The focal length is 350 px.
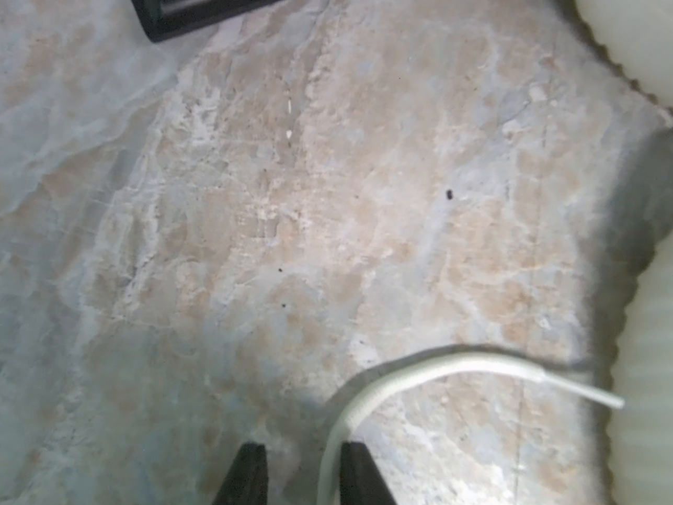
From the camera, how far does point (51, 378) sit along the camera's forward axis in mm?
93

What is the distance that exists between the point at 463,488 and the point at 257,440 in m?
0.062

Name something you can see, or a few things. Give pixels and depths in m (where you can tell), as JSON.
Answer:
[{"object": "toe-side lace", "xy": [405, 374]}, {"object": "worktop", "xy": [189, 213], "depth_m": 0.108}]

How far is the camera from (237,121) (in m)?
0.115

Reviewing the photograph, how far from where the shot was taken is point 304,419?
102 millimetres

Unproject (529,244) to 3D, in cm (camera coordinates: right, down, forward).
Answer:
(6.3, -0.2, 12.2)

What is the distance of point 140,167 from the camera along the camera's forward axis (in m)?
0.108

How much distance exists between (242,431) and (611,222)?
13.6 cm

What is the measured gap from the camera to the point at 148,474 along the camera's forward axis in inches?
3.65

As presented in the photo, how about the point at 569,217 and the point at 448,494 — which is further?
the point at 569,217

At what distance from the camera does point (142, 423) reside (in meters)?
0.095

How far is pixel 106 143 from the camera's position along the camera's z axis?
0.108m

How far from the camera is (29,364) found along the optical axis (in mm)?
93

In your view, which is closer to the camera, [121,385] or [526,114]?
[121,385]

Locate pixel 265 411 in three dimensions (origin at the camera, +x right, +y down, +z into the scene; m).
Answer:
(-0.021, 0.044, 0.101)

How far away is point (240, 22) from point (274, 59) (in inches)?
0.68

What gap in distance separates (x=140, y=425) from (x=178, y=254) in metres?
0.047
